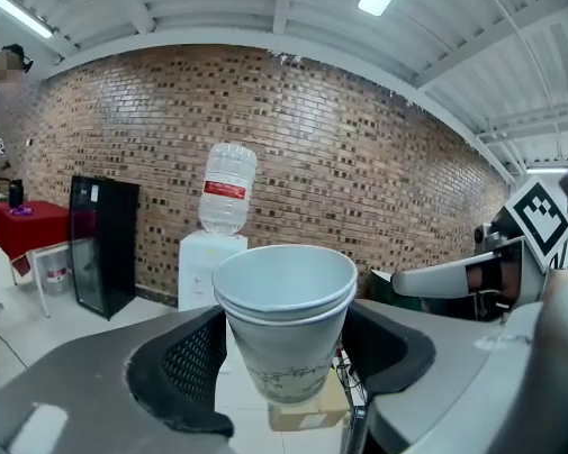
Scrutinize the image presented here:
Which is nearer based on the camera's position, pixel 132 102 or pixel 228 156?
pixel 228 156

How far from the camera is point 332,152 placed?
1.251m

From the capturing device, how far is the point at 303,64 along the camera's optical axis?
1.085 meters

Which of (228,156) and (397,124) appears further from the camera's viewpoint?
(397,124)

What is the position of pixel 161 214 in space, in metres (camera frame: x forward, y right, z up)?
(1.142, -0.956, 0.090)

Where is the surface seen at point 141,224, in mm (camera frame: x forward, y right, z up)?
(1126, -1158, 7)

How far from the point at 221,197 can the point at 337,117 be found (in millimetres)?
1175

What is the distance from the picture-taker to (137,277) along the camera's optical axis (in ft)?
3.878

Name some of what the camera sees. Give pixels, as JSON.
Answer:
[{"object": "white paper cup", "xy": [285, 318]}]

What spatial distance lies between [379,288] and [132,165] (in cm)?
225.8

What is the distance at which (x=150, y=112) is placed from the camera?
0.982 meters

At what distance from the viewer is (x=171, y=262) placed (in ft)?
3.983

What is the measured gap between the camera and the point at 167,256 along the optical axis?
1201 millimetres

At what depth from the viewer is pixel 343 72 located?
1.143 meters

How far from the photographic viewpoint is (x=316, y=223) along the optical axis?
1330 millimetres

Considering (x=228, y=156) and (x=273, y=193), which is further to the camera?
(x=273, y=193)

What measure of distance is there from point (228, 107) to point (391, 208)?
1.633m

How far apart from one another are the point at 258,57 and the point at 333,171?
46.03 inches
